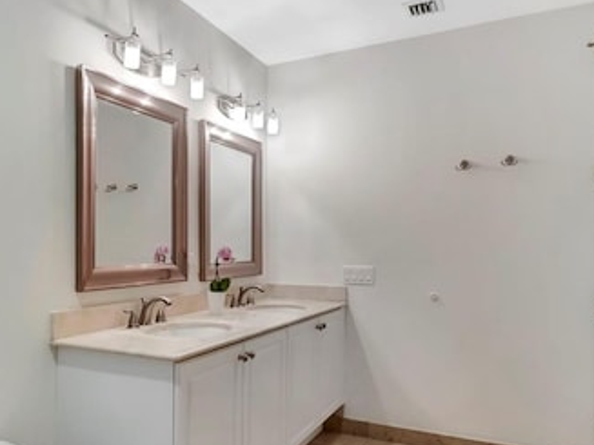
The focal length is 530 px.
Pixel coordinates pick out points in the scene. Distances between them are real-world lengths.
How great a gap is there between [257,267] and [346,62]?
1.38 m

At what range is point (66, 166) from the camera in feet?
6.27

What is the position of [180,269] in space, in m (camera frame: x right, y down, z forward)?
(-0.58, 0.24, 2.55)

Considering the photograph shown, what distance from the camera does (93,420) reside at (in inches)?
68.3

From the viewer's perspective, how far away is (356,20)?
300cm

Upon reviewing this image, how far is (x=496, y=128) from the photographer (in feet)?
10.1

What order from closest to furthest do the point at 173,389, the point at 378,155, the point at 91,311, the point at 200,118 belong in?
1. the point at 173,389
2. the point at 91,311
3. the point at 200,118
4. the point at 378,155

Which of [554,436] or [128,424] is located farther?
[554,436]

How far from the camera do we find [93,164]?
200 centimetres

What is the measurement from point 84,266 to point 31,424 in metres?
0.60

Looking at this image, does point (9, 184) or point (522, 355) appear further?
point (522, 355)

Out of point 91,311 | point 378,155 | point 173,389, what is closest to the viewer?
point 173,389

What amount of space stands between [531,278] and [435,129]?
3.18ft

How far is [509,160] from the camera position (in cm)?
301

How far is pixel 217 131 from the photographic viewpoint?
9.60 feet

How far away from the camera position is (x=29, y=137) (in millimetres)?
1766

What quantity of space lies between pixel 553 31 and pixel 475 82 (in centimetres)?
42

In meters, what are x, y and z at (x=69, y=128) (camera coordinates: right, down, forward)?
(-0.87, -0.36, 1.94)

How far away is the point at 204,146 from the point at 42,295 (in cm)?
126

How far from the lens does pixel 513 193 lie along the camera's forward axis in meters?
3.02

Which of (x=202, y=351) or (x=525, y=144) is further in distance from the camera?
(x=525, y=144)

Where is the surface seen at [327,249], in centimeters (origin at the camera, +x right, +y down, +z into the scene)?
(17, 18, 337)

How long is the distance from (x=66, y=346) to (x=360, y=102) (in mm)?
2306
